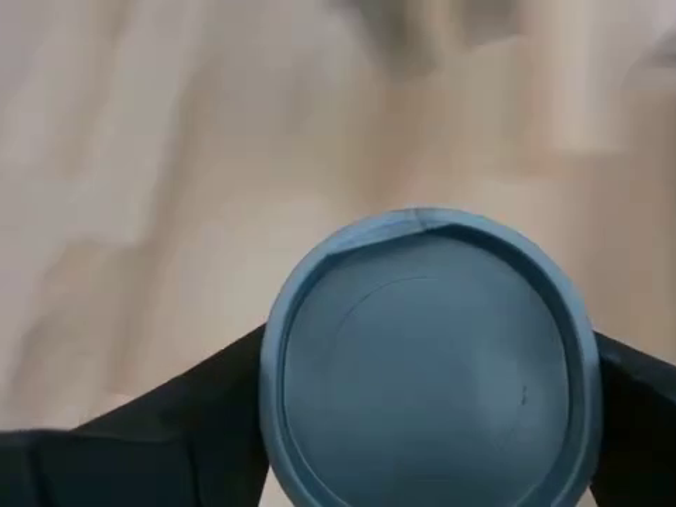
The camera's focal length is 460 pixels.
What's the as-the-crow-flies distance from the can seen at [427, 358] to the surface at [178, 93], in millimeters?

253 mm or so.

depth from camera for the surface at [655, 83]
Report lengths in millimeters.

Approximately 289 mm.

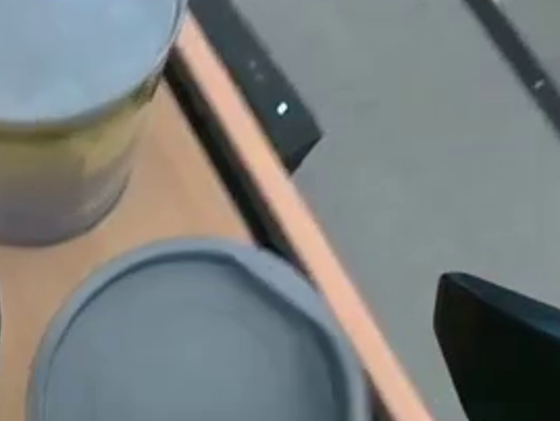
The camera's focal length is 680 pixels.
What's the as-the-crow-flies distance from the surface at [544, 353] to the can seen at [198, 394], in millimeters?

65 mm or so.

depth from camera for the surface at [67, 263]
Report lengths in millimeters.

Approximately 209 mm.

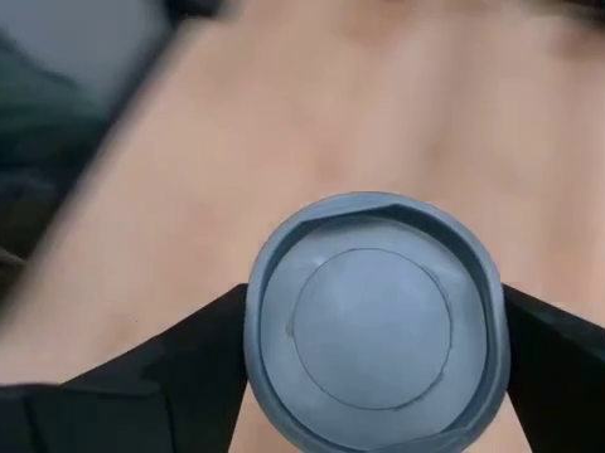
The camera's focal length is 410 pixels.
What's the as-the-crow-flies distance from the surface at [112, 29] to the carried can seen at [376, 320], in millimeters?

321 mm or so.

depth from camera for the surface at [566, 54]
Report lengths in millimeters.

Approximately 354 mm.

